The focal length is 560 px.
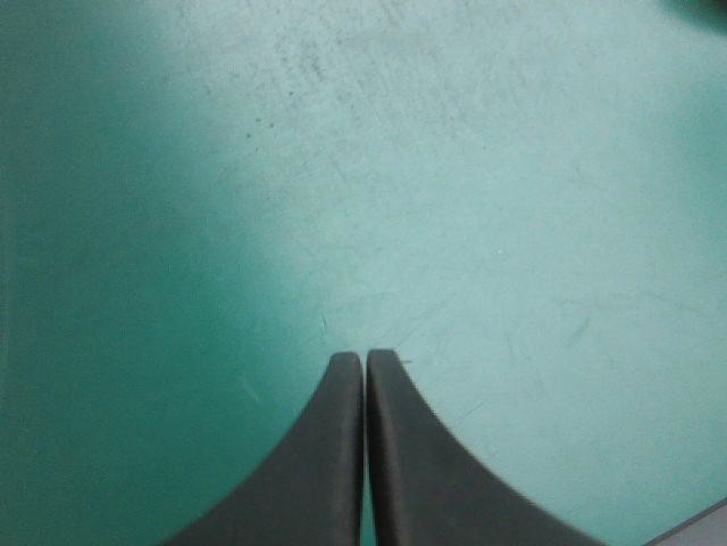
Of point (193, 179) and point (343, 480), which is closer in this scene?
point (343, 480)

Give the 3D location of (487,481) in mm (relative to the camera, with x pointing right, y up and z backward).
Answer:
(16, -30, -71)

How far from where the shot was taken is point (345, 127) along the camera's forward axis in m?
0.379

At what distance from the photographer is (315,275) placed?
341 mm

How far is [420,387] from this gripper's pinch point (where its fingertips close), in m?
0.200

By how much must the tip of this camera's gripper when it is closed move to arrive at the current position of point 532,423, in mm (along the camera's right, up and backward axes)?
(91, -64, -181)

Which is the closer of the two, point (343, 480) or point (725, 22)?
point (343, 480)

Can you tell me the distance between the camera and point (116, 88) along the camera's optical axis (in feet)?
1.332

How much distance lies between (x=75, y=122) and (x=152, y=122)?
0.181 feet

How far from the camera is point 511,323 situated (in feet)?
1.054

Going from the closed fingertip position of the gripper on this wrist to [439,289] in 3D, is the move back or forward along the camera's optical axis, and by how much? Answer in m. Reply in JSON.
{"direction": "forward", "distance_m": 0.212}

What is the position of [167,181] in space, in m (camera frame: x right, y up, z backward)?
(-0.127, 0.042, -0.375)

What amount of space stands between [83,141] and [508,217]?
0.290 meters

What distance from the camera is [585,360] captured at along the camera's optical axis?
0.311 meters

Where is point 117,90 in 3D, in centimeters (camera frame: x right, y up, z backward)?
(-17.3, 11.1, -40.5)

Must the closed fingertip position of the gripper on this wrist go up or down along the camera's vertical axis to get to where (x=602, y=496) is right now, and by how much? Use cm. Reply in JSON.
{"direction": "down", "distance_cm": 9.5}

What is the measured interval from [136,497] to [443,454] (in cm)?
28.0

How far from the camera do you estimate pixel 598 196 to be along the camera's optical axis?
346 mm

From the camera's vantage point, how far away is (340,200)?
0.359m

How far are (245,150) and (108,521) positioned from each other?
0.231m

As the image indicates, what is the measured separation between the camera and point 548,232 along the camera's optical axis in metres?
0.340

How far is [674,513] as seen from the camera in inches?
11.07

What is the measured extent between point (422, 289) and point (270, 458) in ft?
0.851

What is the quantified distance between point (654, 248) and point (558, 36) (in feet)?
0.532

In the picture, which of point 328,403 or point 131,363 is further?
point 131,363
